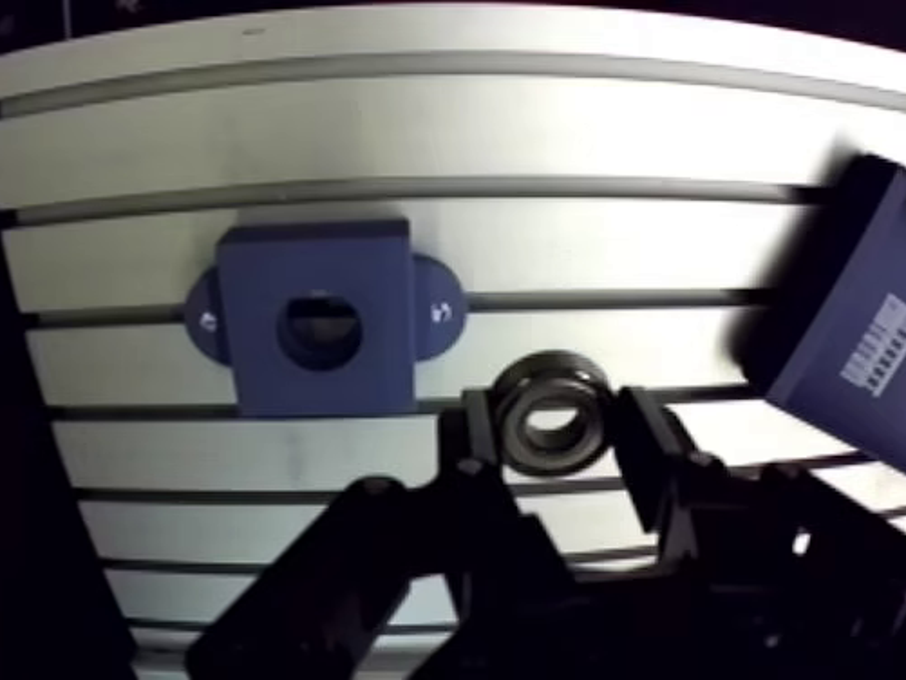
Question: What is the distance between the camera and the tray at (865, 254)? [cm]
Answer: Along the camera's viewing axis, the tray at (865, 254) is 25.7 centimeters out.

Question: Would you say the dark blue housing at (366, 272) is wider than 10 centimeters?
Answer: No

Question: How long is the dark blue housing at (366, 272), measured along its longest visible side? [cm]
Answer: End to end, the dark blue housing at (366, 272) spans about 11.9 centimeters.

